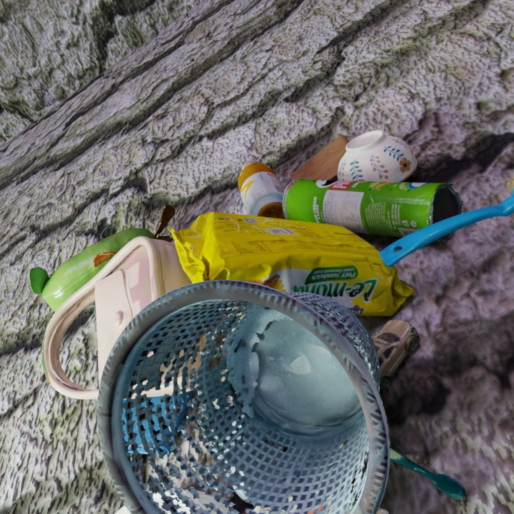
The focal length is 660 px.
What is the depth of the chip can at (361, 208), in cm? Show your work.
Edge pixels: (282, 206), (461, 211)
Real size parallel to the image plane ≈ 22.7 cm
Size in the image = √((461 - 282)² + (211 - 206)²) = 179 px
Distance from the camera = focal length · real size / size in the image = 660 · 22.7 / 179 = 83.7 cm
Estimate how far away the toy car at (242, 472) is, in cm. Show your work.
Edge pixels: (235, 415), (247, 511)
Real size parallel to the image plane ≈ 10.1 cm
Size in the image = √((247 - 235)² + (511 - 415)²) = 97 px
Distance from the camera = focal length · real size / size in the image = 660 · 10.1 / 97 = 68.7 cm
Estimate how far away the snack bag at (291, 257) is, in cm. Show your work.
Edge pixels: (173, 240), (413, 288)
Real size parallel to the image plane ≈ 27.7 cm
Size in the image = √((413 - 173)² + (288 - 240)²) = 245 px
Distance from the camera = focal length · real size / size in the image = 660 · 27.7 / 245 = 74.6 cm
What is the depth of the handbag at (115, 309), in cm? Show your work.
Edge pixels: (170, 242), (52, 387)
Real size parallel to the image plane ≈ 23.7 cm
Size in the image = √((170 - 52)² + (387 - 242)²) = 187 px
Distance from the camera = focal length · real size / size in the image = 660 · 23.7 / 187 = 83.6 cm
